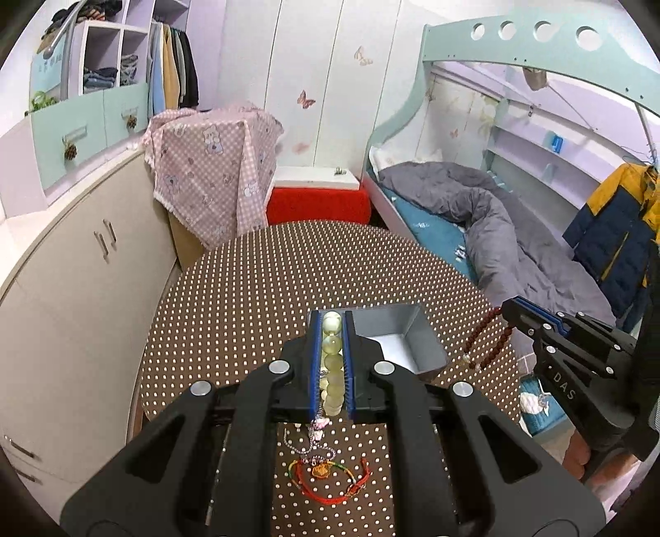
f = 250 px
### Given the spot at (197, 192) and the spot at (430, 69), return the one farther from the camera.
That's the spot at (430, 69).

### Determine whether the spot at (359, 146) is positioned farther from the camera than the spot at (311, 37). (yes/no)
yes

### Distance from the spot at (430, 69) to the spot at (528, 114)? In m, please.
Straight line: 0.88 metres.

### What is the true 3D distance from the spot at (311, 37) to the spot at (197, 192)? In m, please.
Roughly 1.22 metres in a straight line.

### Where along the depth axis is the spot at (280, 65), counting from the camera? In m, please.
Roughly 1.28 metres.

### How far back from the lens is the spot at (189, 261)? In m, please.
That's 1.28 metres.

